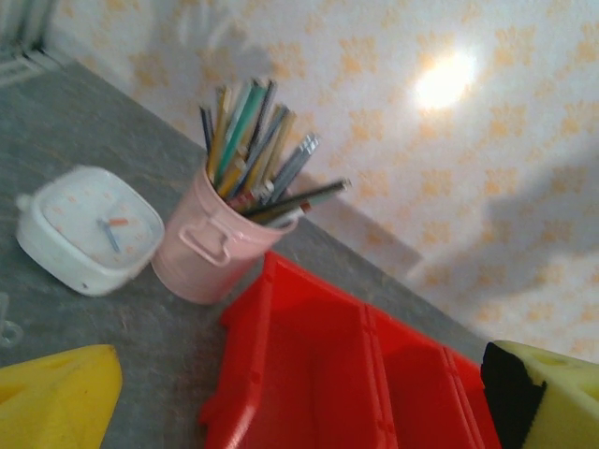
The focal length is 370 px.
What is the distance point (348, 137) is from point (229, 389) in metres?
0.382

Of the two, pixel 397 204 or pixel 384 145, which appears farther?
pixel 397 204

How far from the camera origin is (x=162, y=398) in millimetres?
273

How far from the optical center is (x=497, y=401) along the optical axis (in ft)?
0.286

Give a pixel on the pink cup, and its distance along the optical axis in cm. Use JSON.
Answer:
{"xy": [200, 253], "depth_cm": 29.8}

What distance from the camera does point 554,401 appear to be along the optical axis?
0.068 meters

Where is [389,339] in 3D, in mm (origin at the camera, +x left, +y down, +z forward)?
(-103, 124, 399)

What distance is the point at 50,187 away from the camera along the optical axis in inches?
10.72

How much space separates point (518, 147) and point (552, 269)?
0.255 meters

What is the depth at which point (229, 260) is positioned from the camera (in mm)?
311

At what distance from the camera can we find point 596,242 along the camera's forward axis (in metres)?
0.591

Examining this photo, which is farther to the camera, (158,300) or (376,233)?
(376,233)

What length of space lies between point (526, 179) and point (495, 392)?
0.552 metres

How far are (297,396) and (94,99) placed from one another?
41.5 cm

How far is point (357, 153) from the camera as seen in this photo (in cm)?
54.4

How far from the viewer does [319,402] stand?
0.343 meters

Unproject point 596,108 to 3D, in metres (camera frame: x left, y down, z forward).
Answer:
(-0.393, -0.153, 0.476)

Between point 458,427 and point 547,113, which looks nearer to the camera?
point 458,427

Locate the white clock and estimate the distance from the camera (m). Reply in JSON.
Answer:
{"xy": [88, 228], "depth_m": 0.285}
